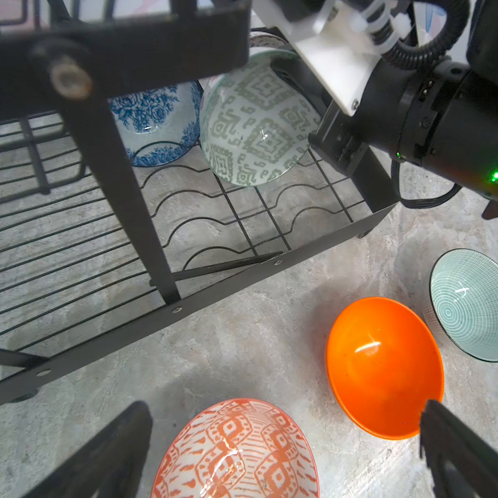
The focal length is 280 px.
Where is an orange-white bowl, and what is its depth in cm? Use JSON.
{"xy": [235, 453], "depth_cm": 24.3}
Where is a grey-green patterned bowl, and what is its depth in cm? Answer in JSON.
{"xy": [256, 125], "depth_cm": 28.2}
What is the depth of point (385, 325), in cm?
28.1
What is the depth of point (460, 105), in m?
0.153
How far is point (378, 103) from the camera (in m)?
0.177
